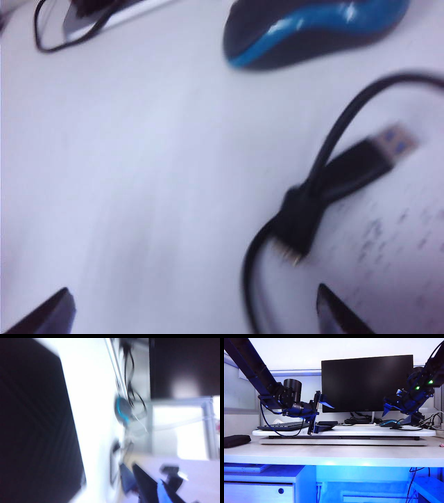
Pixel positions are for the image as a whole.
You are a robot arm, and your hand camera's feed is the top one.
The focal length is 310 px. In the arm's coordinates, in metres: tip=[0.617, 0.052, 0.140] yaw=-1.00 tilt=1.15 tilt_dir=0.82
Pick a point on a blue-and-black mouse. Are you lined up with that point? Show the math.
Blue-and-black mouse: at (311, 28)
Spot straight below the gripper: (258, 307)
Gap right in the picture: about 0.044 m
Gap up in the picture: about 0.114 m
Picture right, in the arm's axes = (cos(yaw), sin(yaw)) = (cos(-1.00), sin(-1.00)) = (0.540, -0.841)
Picture up, in the arm's axes = (-sin(yaw), cos(yaw)) = (0.841, 0.540)
Move = gap right * picture right + gap up * picture up = 0.044 * (0.540, -0.841) + 0.114 * (0.841, 0.540) = (0.120, 0.025) m
New position = tip + move = (0.617, 0.052) + (0.120, 0.025) = (0.737, 0.077) m
Length of the move = sqrt(0.120^2 + 0.025^2) = 0.123 m
Lined up (within 0.02 m)? 0.123 >= 0.02, so no
